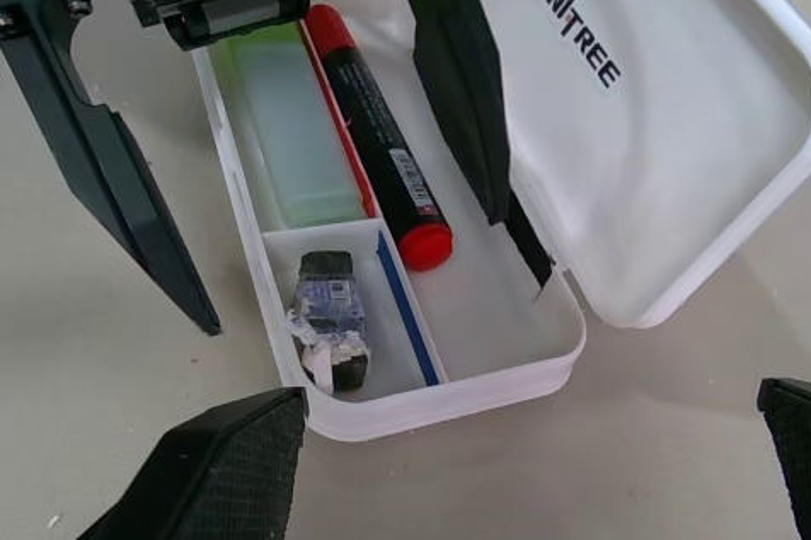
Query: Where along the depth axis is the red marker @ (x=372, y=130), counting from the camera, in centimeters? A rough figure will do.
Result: Somewhere near 22 cm.
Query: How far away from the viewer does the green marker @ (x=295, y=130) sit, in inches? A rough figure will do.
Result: Approximately 9 in.
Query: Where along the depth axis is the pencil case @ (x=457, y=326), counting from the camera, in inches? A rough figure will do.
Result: It's roughly 8 in from the lens.
